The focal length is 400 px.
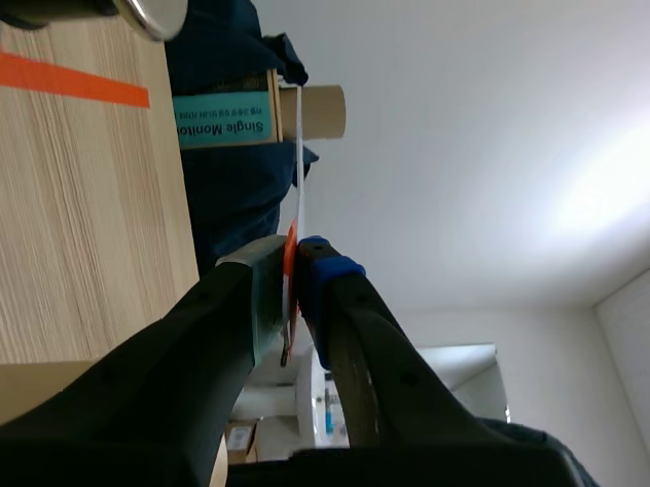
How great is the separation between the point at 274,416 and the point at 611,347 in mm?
1938

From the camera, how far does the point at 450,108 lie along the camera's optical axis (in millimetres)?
1109

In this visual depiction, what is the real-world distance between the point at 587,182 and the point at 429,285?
942 mm

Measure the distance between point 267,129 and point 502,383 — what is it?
2.243 m

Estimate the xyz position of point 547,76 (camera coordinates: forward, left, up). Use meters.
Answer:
(1.016, -0.576, 0.433)

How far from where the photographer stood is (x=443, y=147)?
1238mm

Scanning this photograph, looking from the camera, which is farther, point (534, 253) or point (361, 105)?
point (534, 253)

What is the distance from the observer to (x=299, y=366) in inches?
94.96

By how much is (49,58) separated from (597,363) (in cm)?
270.9

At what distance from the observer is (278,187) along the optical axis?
574 mm

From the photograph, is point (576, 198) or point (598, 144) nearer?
point (598, 144)

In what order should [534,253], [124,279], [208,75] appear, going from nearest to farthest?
[124,279] → [208,75] → [534,253]

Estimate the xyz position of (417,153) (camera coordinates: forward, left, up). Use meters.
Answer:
(1.264, -0.291, 0.284)

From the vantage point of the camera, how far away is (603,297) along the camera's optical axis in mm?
2164

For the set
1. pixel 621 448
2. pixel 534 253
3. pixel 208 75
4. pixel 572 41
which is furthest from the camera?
pixel 621 448

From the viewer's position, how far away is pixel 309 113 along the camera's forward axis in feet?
1.916

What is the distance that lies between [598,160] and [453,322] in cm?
138.2

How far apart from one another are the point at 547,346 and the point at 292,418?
1.522 metres

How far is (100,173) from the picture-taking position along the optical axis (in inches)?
12.71

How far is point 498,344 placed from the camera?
7.658ft

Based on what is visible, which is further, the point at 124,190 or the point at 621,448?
the point at 621,448

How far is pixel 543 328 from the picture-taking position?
7.594 ft

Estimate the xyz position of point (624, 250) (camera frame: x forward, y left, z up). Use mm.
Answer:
(1724, -1320, -30)
